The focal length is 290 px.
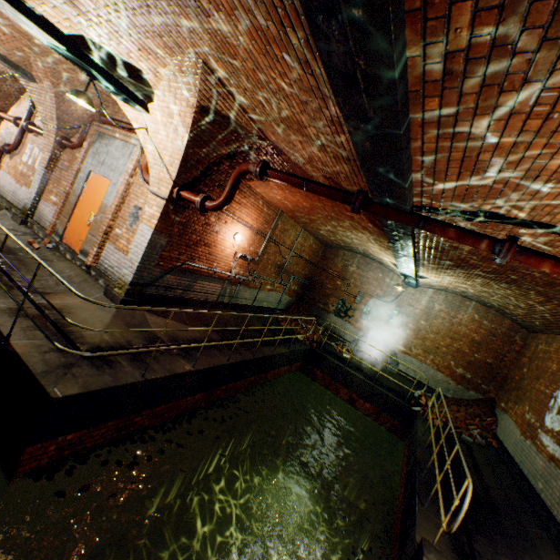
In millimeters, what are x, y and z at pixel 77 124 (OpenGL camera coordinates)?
(-5911, 4561, -8537)

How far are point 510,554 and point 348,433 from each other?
23.3 feet

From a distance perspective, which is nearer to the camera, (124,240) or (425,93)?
(425,93)

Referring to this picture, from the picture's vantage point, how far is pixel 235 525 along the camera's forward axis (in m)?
8.92

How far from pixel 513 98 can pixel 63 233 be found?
31.9ft

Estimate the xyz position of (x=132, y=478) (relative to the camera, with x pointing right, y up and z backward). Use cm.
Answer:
(-305, -411, -613)

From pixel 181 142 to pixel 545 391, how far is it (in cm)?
1115

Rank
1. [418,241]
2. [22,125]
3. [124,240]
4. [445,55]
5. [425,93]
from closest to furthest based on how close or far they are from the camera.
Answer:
[445,55] → [425,93] → [418,241] → [124,240] → [22,125]

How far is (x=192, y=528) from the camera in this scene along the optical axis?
316 inches

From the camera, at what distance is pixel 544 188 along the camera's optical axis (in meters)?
2.96

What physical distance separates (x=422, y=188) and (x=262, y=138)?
308 cm

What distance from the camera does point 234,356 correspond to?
7818 mm

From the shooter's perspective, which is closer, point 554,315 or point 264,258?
point 554,315

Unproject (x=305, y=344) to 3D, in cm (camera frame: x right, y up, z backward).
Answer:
(111, -279, -1260)

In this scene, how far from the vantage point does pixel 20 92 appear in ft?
34.8

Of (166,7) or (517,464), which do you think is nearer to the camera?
(166,7)

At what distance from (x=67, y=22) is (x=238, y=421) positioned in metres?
10.0

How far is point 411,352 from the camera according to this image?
13.0 meters

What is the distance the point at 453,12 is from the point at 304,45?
1140 millimetres

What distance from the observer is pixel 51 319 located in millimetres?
5389

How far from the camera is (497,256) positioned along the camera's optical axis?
144 inches

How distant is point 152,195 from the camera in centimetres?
647

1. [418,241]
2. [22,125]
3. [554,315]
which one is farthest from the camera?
[22,125]
